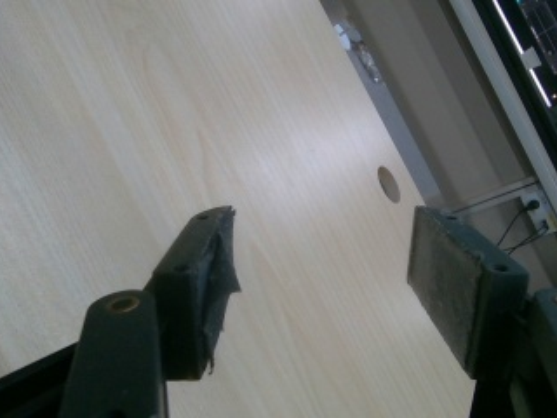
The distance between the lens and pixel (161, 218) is 22.0 centimeters.
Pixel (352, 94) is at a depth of 49.9 centimeters.
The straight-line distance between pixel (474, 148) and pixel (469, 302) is 190.7 centimeters.
